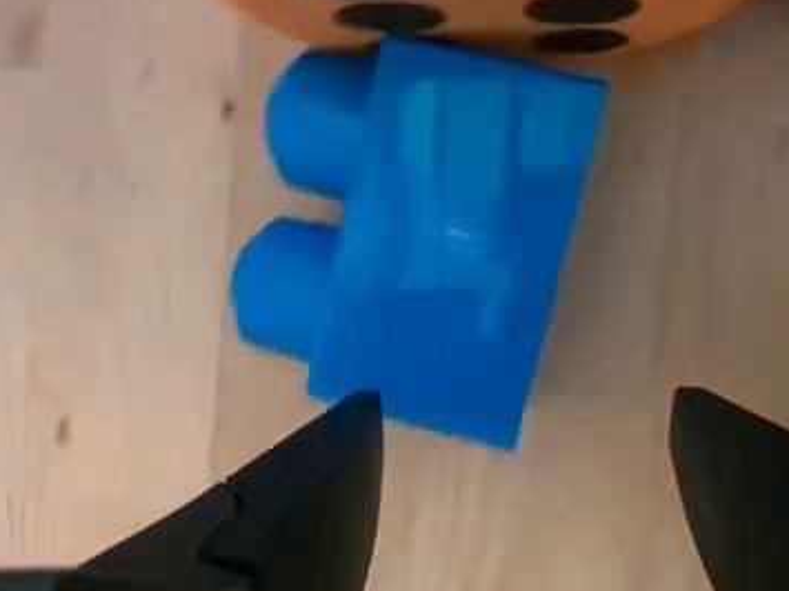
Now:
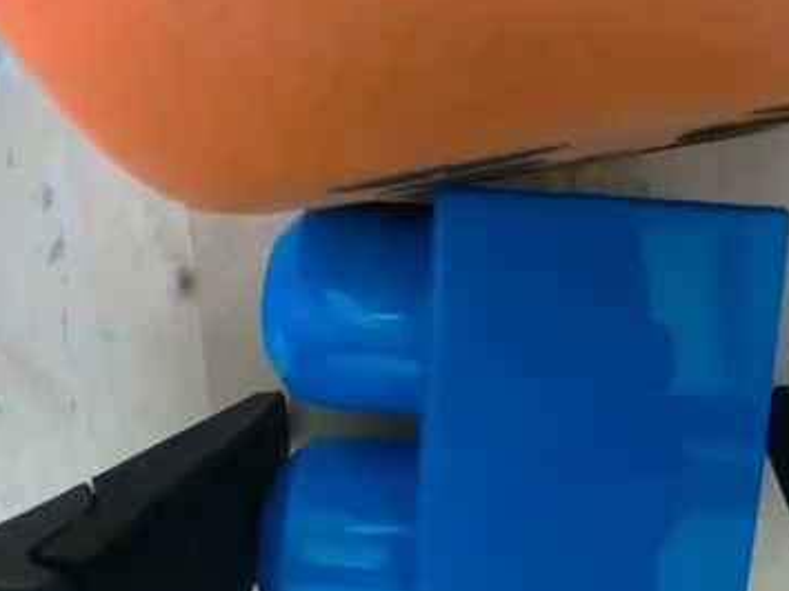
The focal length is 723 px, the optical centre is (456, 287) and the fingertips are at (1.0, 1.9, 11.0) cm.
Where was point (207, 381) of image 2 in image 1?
[229, 179]
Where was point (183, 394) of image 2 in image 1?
[211, 186]
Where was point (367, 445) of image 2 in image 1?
[320, 222]
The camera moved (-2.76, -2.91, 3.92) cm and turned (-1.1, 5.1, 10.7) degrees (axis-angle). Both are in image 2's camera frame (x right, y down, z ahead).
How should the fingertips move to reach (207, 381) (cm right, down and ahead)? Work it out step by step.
Same point in image 1: (229, 179)
Lens distortion: small
Corrected for the turn = (229, 179) rotated by (1.1, -5.1, -10.7) degrees = (137, 213)
Parallax in y = 213 - 381 = -168 px
Pixels from centre = 213 - 287 = -74 px
Depth = (focal length × move down - pixels from centre × move ahead) / parallax = (723 × (-2.91) - (-74) × 3.92) / (-168) = (-2103.93 - (-290.08)) / (-168) = -1813.85 / (-168) = 10.8 cm
Right of the camera = (x - centre x) × depth / focal length = (207 - 456) × 10.8 / 723 = -3.7 cm
Down from the camera = (y - centre y) × depth / focal length = (381 - 287) × 10.8 / 723 = 1.4 cm
Offset = (right, down, depth) - fingertips = (-3.7, 1.4, 10.8) - (1.0, 1.9, 11.0) = (-4.7, -0.5, -0.2) cm
Between the fingers? maybe
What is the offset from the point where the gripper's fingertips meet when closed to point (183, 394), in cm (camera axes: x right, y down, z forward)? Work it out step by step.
Same point in image 1: (211, 186)
Lens distortion: small
Corrected for the turn = (211, 186) rotated by (1.1, -5.1, -10.7) degrees = (120, 223)
Parallax in y = 223 - 394 = -171 px
Pixels from centre = 223 - 287 = -64 px
Depth = (focal length × move down - pixels from centre × move ahead) / parallax = (723 × (-2.91) - (-64) × 3.92) / (-171) = (-2103.93 - (-250.88)) / (-171) = -1853.05 / (-171) = 10.8 cm
Right of the camera = (x - centre x) × depth / focal length = (183 - 456) × 10.8 / 723 = -4.1 cm
Down from the camera = (y - centre y) × depth / focal length = (394 - 287) × 10.8 / 723 = 1.6 cm
Offset = (right, down, depth) - fingertips = (-4.1, 1.6, 10.8) - (1.0, 1.9, 11.0) = (-5.1, -0.3, -0.2) cm
Between the fingers? no
